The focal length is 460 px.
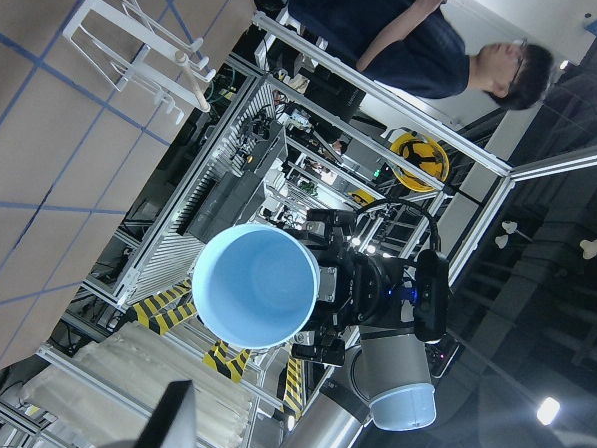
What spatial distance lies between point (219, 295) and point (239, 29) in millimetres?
1232

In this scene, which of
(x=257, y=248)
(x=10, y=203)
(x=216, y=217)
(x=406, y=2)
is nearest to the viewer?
(x=257, y=248)

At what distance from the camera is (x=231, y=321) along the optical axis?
0.291 meters

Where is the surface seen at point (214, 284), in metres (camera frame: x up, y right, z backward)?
(-0.038, -0.053, -0.291)

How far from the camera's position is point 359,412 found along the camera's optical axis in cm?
61.0

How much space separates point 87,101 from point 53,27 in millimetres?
202

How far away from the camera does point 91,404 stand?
2.214 m

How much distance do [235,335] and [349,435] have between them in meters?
0.400

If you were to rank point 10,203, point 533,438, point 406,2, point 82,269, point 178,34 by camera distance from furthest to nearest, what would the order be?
1. point 406,2
2. point 82,269
3. point 178,34
4. point 10,203
5. point 533,438

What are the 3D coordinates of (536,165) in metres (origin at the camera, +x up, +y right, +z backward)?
(0.153, 0.621, -1.208)

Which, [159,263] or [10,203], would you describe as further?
[159,263]

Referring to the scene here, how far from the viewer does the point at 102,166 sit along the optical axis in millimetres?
1064

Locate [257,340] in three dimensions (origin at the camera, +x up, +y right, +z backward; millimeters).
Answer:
(-72, -25, -286)

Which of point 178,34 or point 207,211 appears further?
point 207,211

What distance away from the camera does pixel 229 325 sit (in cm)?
28.8

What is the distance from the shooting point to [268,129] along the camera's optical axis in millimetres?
2447

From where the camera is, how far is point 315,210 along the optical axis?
0.394 metres

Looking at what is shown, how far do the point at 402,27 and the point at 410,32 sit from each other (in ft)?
0.125

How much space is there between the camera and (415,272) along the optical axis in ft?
1.485

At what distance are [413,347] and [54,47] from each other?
656mm

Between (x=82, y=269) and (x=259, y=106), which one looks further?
(x=259, y=106)

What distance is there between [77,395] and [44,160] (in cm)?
179.1

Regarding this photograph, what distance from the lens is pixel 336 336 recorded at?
1.265ft
